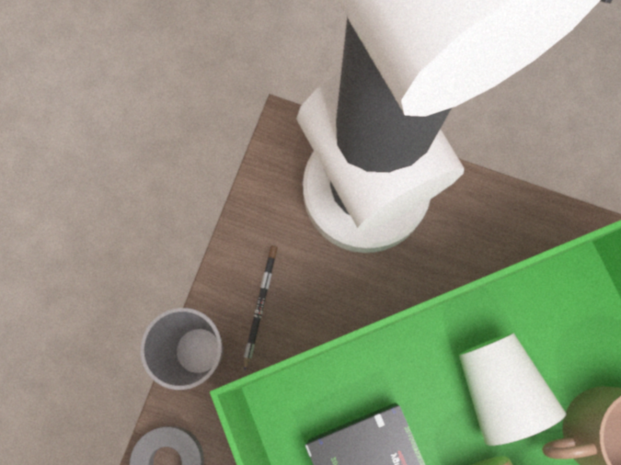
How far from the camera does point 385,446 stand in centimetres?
58.3

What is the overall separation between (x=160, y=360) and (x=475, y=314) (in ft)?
1.032

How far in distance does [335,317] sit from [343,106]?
0.936ft

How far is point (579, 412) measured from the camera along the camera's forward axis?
0.599 metres

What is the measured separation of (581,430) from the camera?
581mm

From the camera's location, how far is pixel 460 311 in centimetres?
64.9

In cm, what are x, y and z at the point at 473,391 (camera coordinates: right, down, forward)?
(15.1, 14.8, 58.9)

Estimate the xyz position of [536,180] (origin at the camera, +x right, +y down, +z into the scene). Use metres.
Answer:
(0.531, -0.122, 1.499)

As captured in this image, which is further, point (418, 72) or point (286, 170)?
point (286, 170)

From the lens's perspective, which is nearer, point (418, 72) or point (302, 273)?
point (418, 72)

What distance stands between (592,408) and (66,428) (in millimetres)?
1162

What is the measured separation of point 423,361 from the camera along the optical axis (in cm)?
63.9

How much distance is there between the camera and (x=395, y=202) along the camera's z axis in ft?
1.628

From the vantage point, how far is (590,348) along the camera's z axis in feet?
2.103

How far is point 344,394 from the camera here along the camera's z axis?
633 mm

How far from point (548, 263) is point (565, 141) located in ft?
3.159
